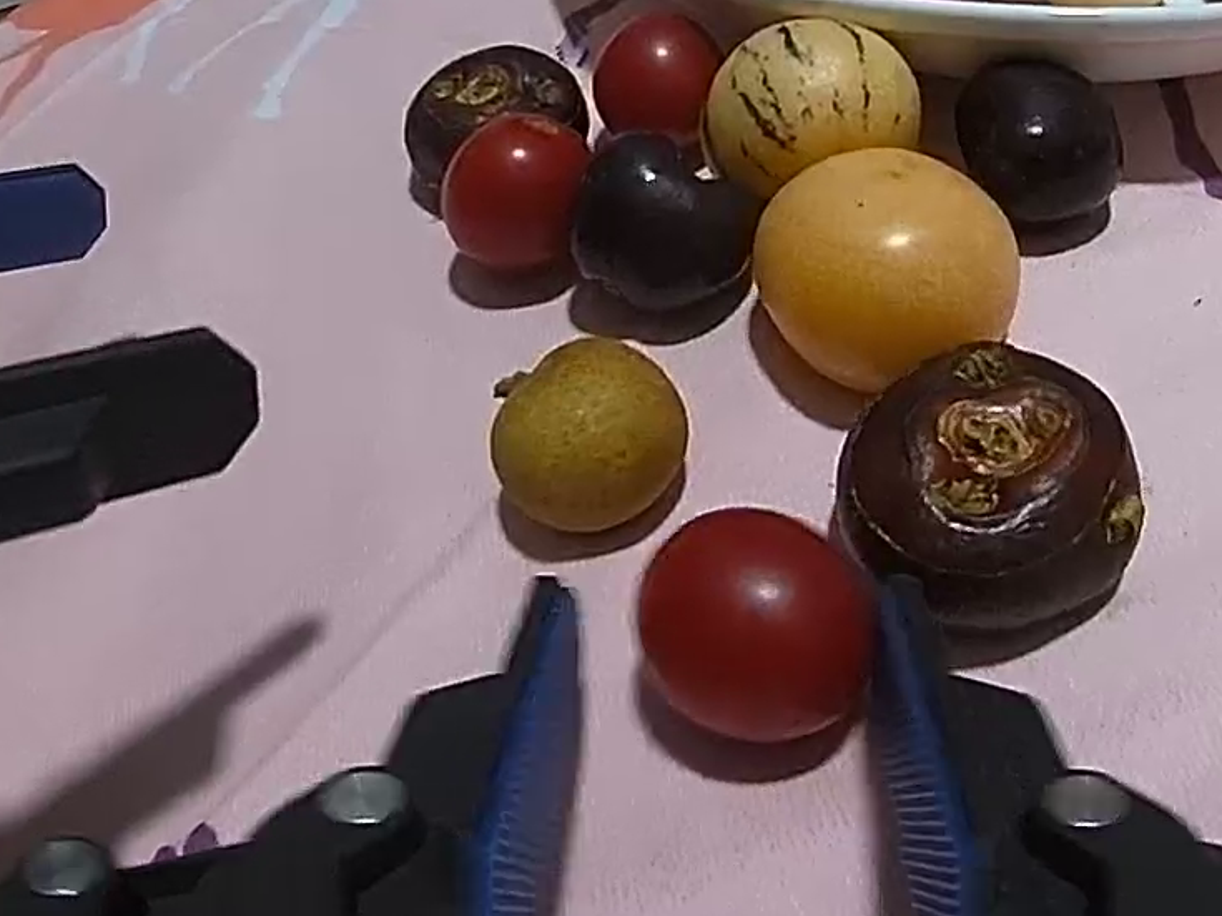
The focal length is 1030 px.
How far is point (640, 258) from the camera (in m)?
0.172
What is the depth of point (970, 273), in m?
0.151
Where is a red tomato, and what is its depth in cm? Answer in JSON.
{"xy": [757, 644], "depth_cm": 11.2}
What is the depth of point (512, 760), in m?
0.087
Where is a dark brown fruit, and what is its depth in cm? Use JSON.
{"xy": [986, 477], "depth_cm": 12.7}
